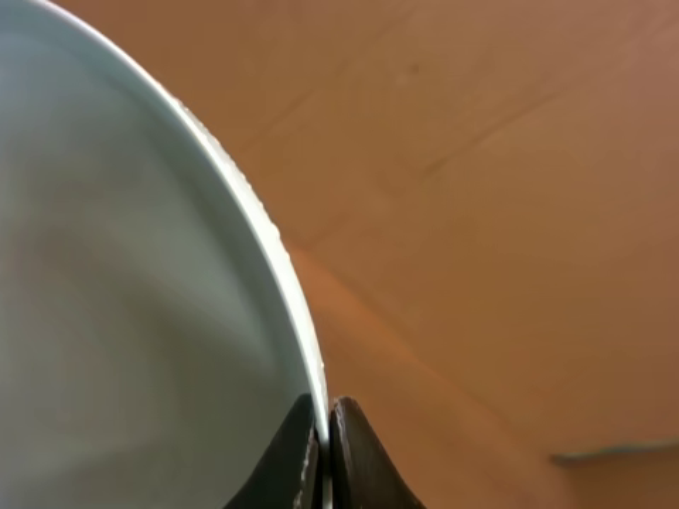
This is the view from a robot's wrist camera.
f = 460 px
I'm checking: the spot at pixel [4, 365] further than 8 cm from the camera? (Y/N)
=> Y
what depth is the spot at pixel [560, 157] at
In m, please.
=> 0.463 m
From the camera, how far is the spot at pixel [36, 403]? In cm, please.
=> 12.5 cm
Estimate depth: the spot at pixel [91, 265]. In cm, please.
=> 11.4 cm
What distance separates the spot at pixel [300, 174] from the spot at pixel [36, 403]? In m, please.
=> 0.422 m
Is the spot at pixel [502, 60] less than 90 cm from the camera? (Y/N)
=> Y
